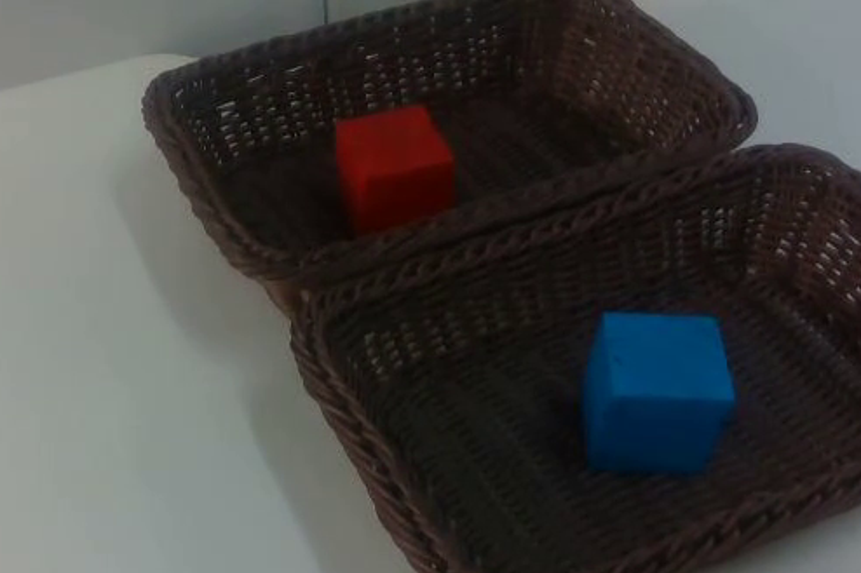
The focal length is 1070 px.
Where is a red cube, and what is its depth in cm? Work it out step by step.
Position in the image: (394, 166)
Endpoints: (338, 181), (452, 156)
Size in the image = sqrt((452 - 338)**2 + (181 - 156)**2) = 117 px
Real size ~ 6.0 cm
Distance from the camera = focal length * real size / size in the image = 1070 * 6.0 / 117 = 54.9 cm
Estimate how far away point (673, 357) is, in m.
0.454
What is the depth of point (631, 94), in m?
0.619
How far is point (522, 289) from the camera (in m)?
0.520
